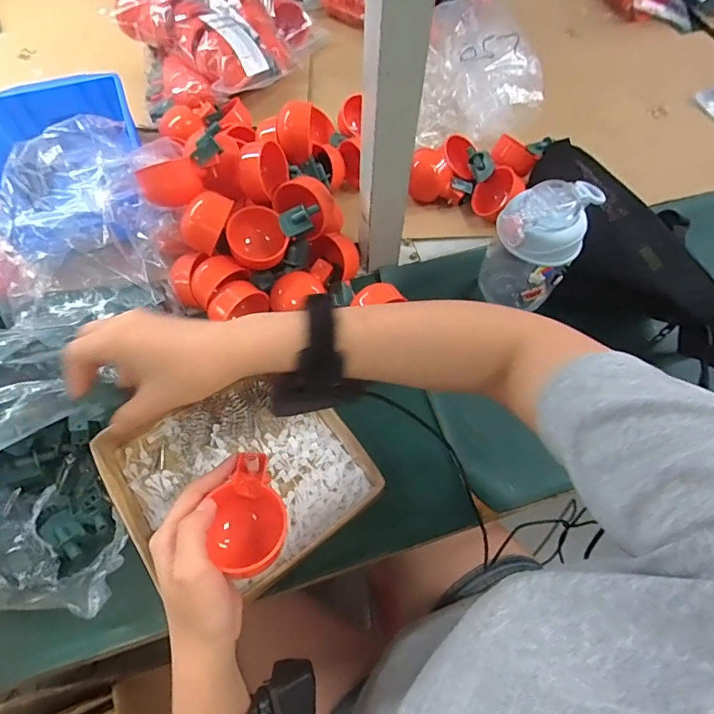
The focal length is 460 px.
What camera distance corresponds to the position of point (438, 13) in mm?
737

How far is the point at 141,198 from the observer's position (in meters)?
0.483

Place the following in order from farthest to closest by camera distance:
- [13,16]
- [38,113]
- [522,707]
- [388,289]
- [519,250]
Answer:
[13,16], [38,113], [388,289], [519,250], [522,707]

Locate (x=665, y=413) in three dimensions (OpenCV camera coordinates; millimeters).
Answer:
(153, 28, 231)

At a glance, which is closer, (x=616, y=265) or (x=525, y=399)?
(x=525, y=399)

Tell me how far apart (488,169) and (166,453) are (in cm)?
49.9

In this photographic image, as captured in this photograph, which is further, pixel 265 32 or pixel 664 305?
pixel 265 32

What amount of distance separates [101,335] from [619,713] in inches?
13.35

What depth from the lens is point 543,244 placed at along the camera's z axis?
434 millimetres

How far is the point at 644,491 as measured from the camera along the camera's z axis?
22.3 centimetres

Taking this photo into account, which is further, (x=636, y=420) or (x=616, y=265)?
(x=616, y=265)

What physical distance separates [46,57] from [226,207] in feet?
1.936

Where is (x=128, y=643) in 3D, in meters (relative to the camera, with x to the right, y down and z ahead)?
(-0.190, 0.238, 0.387)

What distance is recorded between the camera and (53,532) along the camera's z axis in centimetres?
38.9

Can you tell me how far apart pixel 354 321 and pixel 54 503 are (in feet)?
1.050

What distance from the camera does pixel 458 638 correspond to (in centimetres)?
27.6

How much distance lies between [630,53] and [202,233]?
818mm

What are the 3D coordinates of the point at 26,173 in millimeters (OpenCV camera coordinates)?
(-297, -164, 417)

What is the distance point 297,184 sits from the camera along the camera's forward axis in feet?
1.544

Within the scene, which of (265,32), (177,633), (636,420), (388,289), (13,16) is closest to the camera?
(636,420)

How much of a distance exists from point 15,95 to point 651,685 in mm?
847

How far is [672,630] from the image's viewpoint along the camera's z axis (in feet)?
0.635

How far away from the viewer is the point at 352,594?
0.790 metres
